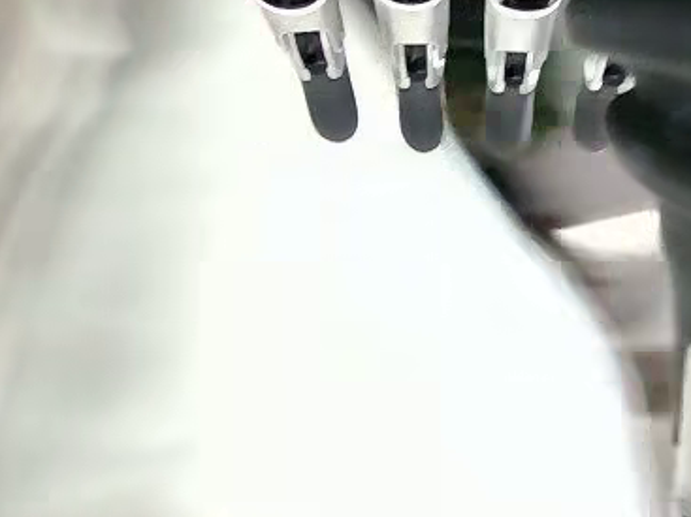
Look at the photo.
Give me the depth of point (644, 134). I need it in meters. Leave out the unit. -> 0.058
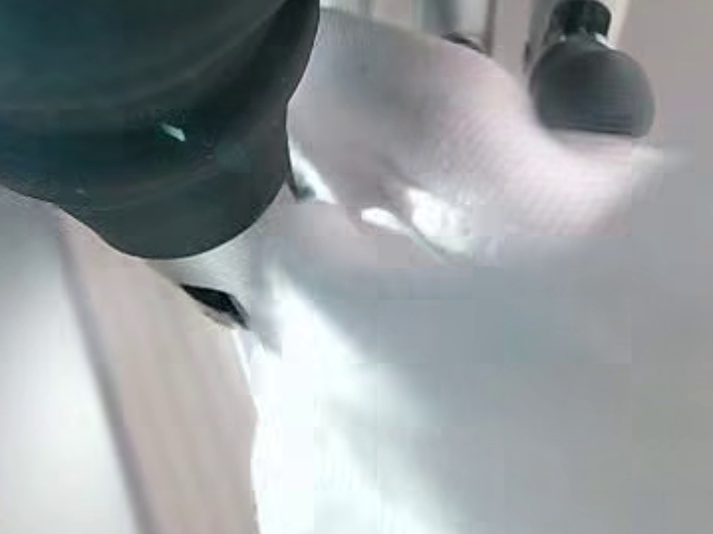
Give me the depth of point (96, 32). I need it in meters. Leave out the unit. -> 0.056
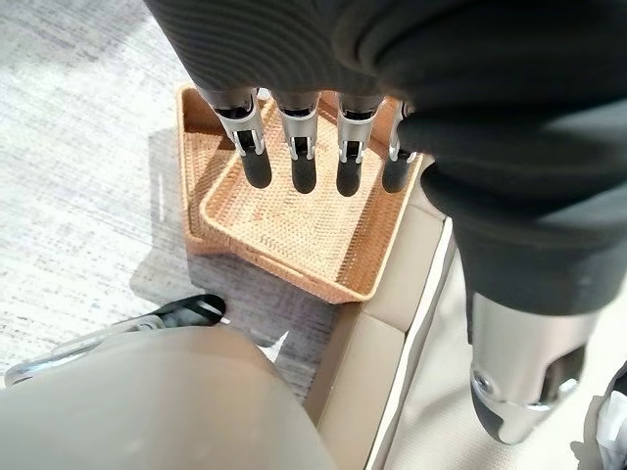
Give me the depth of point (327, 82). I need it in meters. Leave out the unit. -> 0.081
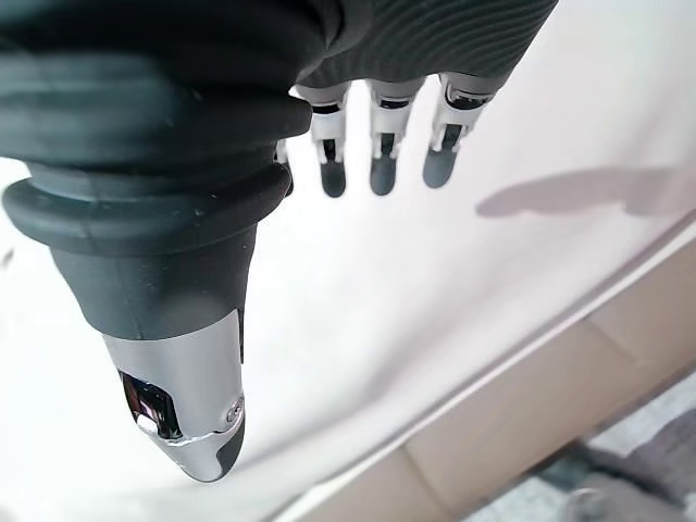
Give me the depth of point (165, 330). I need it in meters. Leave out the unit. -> 0.057
